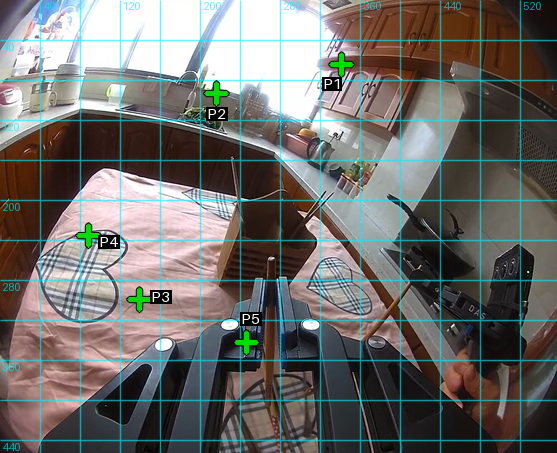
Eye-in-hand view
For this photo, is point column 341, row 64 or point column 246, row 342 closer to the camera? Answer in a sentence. That's point column 246, row 342.
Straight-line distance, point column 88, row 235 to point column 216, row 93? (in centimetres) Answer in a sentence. It's about 165.0 cm.
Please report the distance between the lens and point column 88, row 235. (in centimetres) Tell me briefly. Looks like 30.3 cm.
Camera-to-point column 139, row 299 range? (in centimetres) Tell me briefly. 26.9 cm from the camera.
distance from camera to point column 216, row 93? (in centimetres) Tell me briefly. Close to 150.1 cm.
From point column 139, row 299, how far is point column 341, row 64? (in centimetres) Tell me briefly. Somewhere around 185.0 cm.
